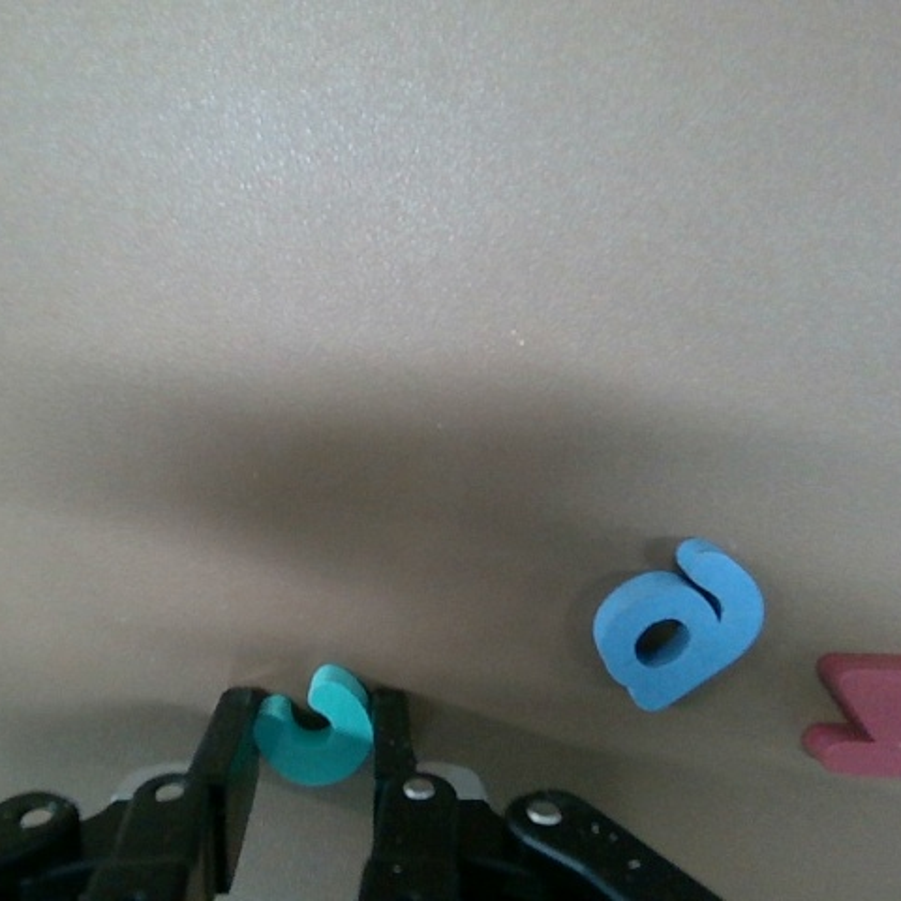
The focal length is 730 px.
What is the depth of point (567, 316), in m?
0.14
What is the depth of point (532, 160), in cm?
13.3
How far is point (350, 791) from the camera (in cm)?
16.6
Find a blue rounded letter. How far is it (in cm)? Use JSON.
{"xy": [678, 627], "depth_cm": 14.9}
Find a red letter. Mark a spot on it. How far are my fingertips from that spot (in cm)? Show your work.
Where the fingertips would meet: at (311, 733), depth ≈ 16.4 cm
Red letter: at (875, 714), depth ≈ 14.6 cm
Ahead = object depth - fingertip depth = 14.6 - 16.4 = -1.8 cm
Right of the fingertips ≈ 11.6 cm
Down from the fingertips ≈ -1.0 cm
Total distance = √(ahead² + right² + down²) = √((-1.8)² + 11.6² + (-1.0)²) = 11.8 cm
